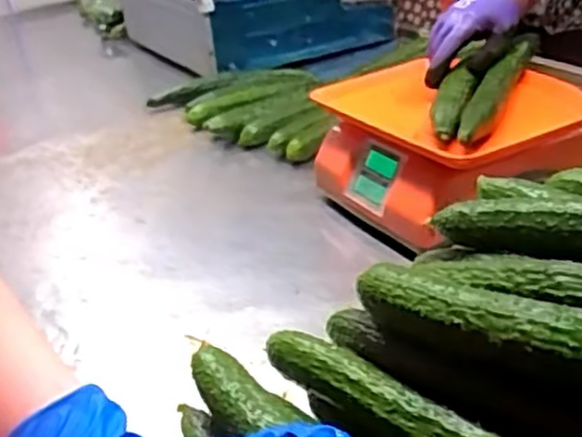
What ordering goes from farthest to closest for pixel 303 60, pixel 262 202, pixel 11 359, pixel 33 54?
pixel 33 54 → pixel 303 60 → pixel 262 202 → pixel 11 359

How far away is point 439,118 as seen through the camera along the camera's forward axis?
75.1 cm

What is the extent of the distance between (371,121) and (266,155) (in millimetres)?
312

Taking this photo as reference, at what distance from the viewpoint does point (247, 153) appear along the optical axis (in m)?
1.15

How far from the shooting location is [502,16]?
0.85 metres

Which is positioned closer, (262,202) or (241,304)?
(241,304)

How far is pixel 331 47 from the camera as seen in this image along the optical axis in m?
1.56

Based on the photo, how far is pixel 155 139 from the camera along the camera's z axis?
4.136 ft

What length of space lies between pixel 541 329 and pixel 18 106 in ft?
6.41

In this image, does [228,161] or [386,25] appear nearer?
[228,161]

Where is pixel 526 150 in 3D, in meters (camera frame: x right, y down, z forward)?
(0.233, -0.066, 0.718)

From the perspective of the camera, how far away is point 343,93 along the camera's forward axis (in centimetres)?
93.7

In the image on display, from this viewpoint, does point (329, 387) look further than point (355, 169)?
No

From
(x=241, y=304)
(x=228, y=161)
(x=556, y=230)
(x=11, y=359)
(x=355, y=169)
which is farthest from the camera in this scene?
(x=228, y=161)

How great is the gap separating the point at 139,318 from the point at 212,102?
24.37 inches

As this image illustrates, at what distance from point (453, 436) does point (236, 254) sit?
54.2 cm

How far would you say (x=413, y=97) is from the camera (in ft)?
2.98

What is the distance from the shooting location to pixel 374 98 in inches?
36.08

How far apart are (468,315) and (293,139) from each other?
761 millimetres

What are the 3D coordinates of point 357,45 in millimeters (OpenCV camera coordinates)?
(143, -365, 1586)

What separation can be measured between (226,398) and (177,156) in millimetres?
825

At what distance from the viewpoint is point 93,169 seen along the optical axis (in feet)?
3.74

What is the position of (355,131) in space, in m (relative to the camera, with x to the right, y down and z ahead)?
(0.079, -0.104, 0.897)
